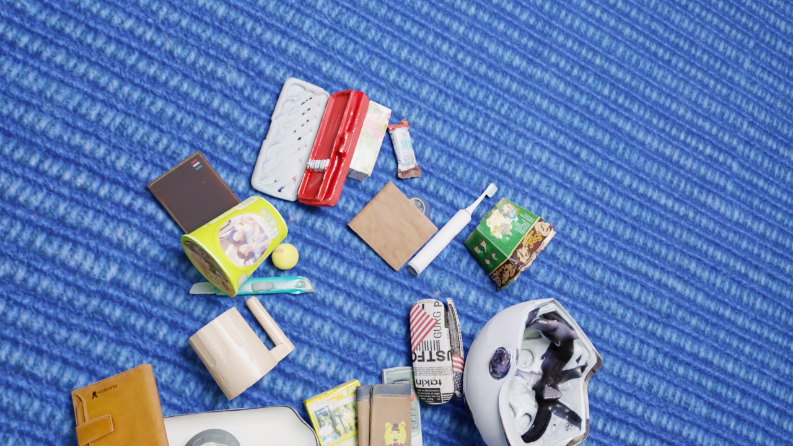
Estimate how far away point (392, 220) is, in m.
0.919
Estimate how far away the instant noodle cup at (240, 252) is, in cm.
83.0
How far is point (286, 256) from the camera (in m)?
0.854
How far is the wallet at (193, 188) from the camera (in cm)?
86.5
